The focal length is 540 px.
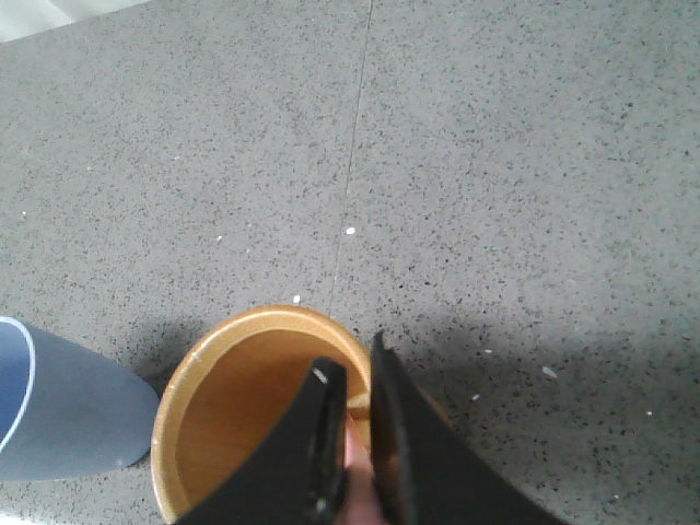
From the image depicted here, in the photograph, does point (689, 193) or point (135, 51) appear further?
point (135, 51)

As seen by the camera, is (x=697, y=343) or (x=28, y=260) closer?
(x=697, y=343)

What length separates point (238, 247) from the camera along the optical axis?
0.376 metres

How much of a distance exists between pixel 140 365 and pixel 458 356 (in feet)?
0.702

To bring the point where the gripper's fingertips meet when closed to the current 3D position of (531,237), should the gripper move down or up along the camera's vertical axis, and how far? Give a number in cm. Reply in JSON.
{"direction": "up", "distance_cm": 3.9}

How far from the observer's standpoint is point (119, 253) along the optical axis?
41.8 centimetres

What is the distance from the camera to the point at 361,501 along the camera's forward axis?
0.305ft

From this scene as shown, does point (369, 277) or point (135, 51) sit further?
point (135, 51)

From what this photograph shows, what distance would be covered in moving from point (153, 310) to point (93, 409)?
109 mm

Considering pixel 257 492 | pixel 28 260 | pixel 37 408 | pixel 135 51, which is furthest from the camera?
pixel 135 51

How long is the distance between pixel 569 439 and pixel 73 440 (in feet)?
0.788

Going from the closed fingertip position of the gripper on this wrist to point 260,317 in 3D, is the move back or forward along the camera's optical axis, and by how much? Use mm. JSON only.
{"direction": "forward", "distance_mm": 73}

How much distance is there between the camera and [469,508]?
0.207 feet

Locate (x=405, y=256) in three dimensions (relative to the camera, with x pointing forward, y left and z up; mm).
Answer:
(325, -36, -4)

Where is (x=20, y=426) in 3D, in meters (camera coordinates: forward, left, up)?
(0.240, 0.144, -0.078)

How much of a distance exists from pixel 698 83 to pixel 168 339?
0.357 metres

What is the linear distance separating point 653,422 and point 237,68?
390 millimetres

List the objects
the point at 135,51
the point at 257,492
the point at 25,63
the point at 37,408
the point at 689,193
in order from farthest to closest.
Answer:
the point at 25,63, the point at 135,51, the point at 689,193, the point at 37,408, the point at 257,492

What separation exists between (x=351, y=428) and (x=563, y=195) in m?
0.227

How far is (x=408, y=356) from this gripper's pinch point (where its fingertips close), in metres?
0.187

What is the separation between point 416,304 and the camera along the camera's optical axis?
30.9 cm

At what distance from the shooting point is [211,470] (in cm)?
19.7

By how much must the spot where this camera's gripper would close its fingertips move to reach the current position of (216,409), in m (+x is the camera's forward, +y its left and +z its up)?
(0.087, 0.052, -0.028)

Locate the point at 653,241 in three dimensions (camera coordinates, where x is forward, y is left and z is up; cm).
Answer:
(27.6, -15.6, 0.4)

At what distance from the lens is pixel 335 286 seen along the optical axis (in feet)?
1.096

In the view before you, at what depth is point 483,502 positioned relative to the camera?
0.211 feet

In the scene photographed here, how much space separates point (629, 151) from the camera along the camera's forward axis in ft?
0.987
